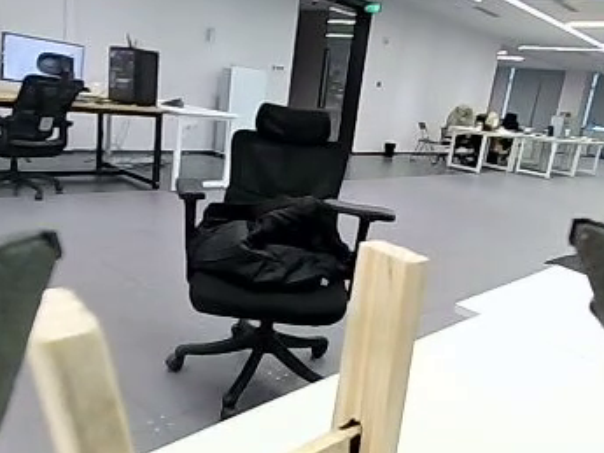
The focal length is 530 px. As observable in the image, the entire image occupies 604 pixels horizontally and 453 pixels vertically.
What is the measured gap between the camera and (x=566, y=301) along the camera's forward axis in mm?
912

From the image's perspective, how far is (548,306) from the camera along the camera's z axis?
2.863 ft

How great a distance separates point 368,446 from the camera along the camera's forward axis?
248mm

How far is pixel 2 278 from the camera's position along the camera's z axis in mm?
74

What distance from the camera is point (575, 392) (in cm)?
62.9

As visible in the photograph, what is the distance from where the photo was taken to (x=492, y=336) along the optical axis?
741 mm

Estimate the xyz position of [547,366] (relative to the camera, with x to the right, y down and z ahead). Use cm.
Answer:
(30.8, 17.6, 68.3)

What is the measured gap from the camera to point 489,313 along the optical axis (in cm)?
81.5

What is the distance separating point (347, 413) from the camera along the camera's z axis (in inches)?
9.94

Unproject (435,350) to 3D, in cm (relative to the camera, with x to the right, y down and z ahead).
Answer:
(16.8, 15.7, 67.8)

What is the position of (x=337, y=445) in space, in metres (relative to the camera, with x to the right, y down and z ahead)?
(0.016, 0.098, 0.239)

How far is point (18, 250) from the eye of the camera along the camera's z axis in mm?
79
